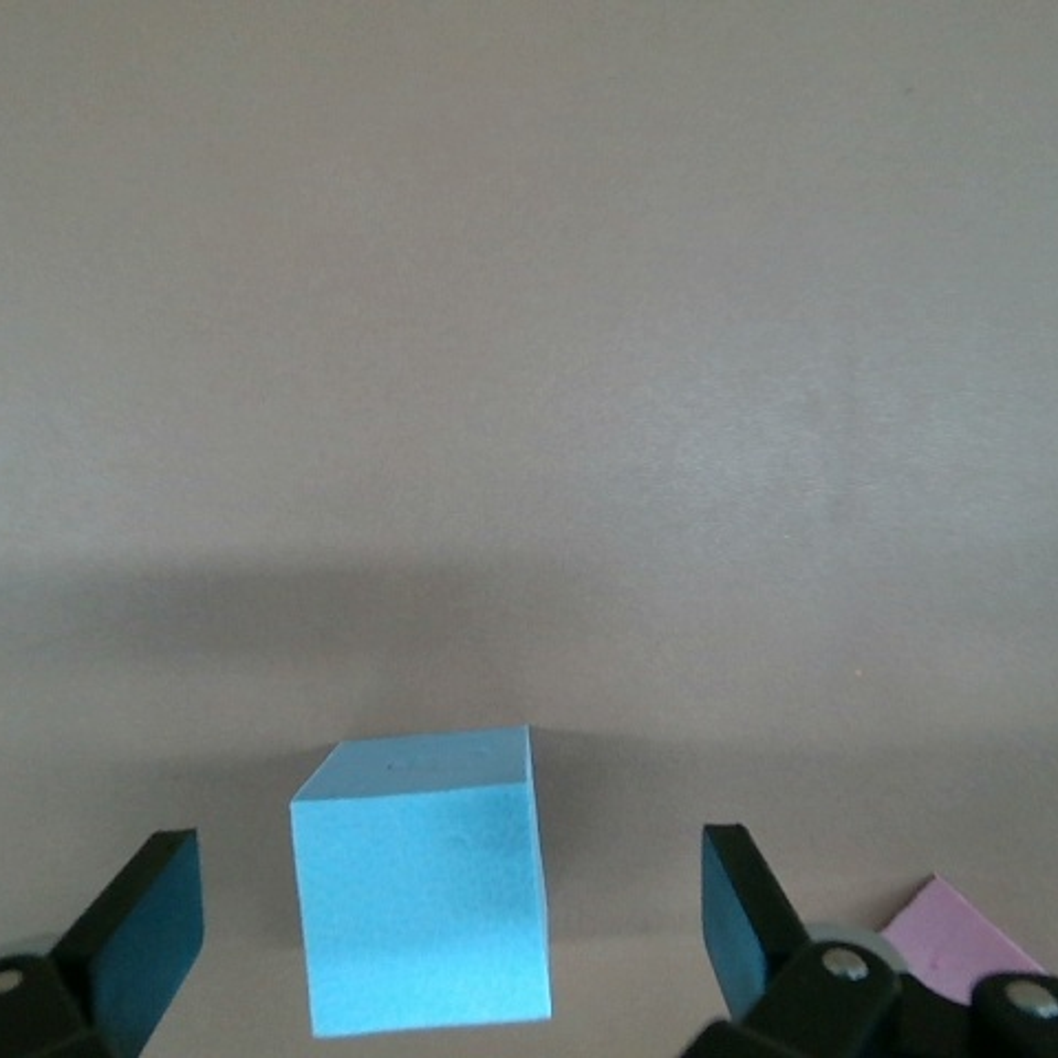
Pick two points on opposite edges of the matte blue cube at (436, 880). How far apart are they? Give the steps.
Physical span: about 5.9 cm
Edges: (300, 892), (541, 872)
Span in pixels = sqrt((541 - 300)^2 + (892 - 872)^2) = 242 px
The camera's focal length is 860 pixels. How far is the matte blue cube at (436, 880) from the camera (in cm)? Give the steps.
Distance from the camera = focal length * physical span / span in pixels = 860 * 5.9 / 242 = 21.0 cm
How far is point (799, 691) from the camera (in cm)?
26.3
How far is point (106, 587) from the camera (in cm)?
26.8
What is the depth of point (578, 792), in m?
0.265
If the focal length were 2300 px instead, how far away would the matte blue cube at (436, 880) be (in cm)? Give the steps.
Distance from the camera = focal length * physical span / span in pixels = 2300 * 5.9 / 242 = 56.1 cm
